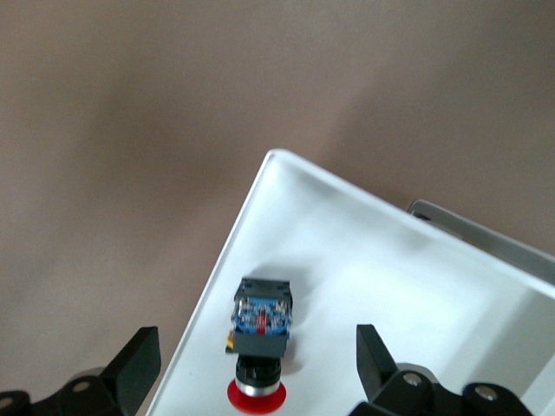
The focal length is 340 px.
Say the depth of the point at <9, 159>. Reply in plain English.
Its depth is about 35.0 cm.

The button at <258, 347> to the point at <166, 198>, how far? Reply in plain English.
Best guess: 21.3 cm.

What distance separates the button at <258, 347> from the camera? Reply in plain English.
The button at <258, 347> sits about 20.1 cm away.

Quick sanity check: the point at <142, 359> more than 30 cm out from the camera?
No

What's the z-distance of the point at <2, 146> from the camera? Reply in plain English.
The point at <2, 146> sits about 34.7 cm away.

